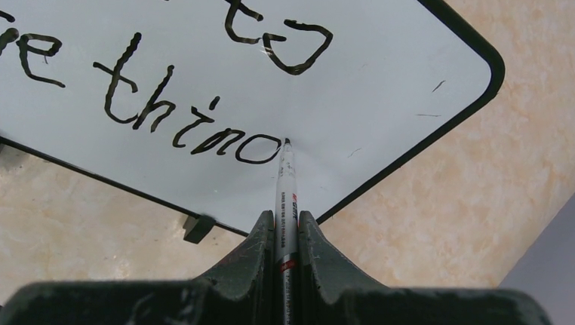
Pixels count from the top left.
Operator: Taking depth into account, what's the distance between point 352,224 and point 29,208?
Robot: Approximately 0.281 m.
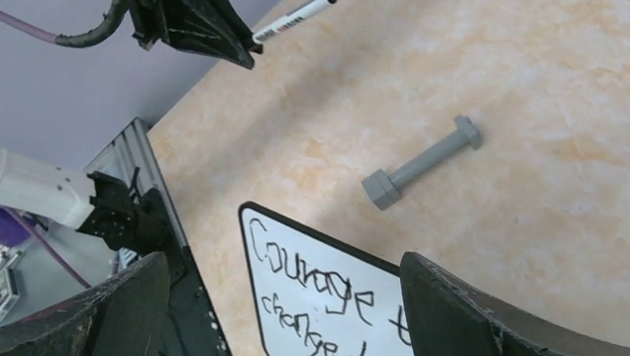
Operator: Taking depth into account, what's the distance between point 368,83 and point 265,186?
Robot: Approximately 0.206 m.
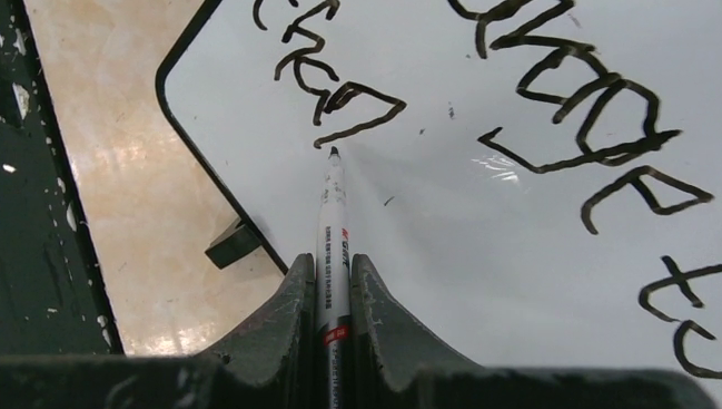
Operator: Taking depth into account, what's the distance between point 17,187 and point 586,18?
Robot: Approximately 0.272 m.
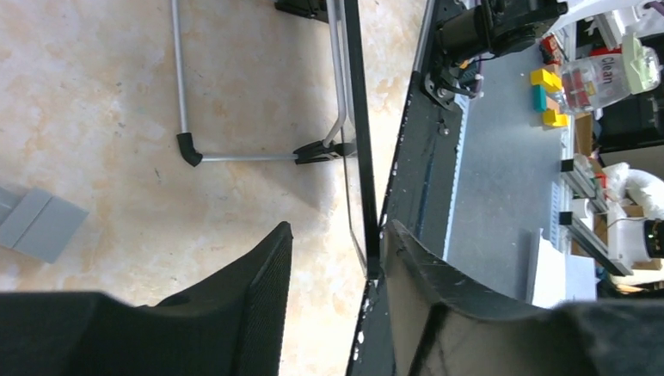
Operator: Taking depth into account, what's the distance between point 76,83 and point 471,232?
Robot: Approximately 0.490 m.
